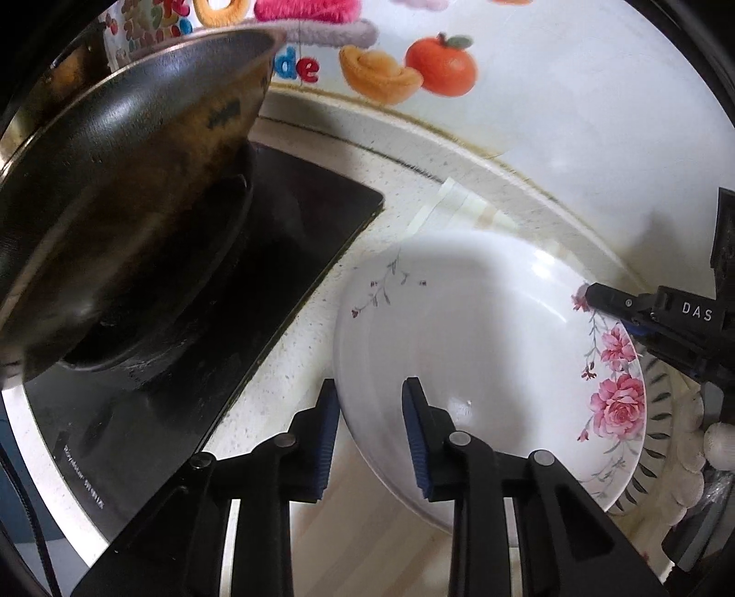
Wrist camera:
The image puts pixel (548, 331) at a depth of 173 mm.
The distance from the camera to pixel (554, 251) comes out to 251 mm.
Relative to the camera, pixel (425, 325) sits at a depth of 158 mm.
